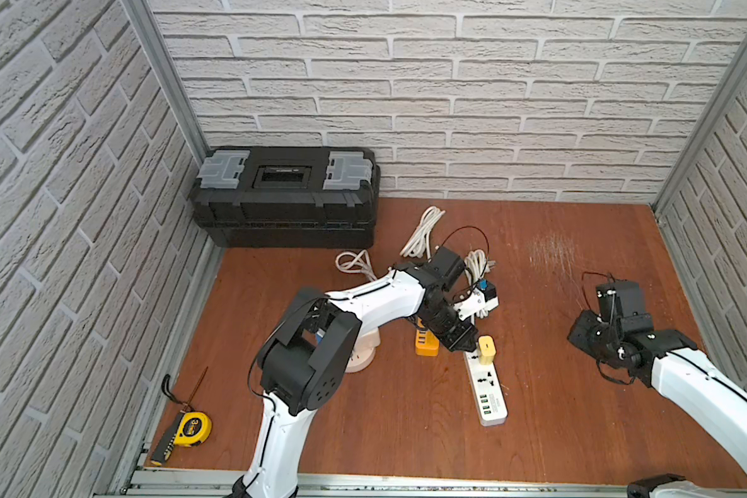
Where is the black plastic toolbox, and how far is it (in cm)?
(241, 196), 100.5 cm
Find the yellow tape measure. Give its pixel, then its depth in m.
(188, 428), 0.835 m
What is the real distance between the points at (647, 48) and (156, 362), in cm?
122.1
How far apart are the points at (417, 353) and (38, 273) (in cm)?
64.3
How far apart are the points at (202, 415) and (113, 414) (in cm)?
15.3
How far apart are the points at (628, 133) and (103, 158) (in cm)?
110.6
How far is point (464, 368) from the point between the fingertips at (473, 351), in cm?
4.2
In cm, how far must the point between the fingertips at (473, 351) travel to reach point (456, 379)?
6.8
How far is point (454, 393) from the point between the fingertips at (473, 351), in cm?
9.1
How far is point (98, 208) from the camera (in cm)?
77.2
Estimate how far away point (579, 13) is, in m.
0.887
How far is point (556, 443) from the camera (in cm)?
85.0
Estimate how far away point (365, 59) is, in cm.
96.2
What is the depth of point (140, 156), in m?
0.896
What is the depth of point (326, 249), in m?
1.120
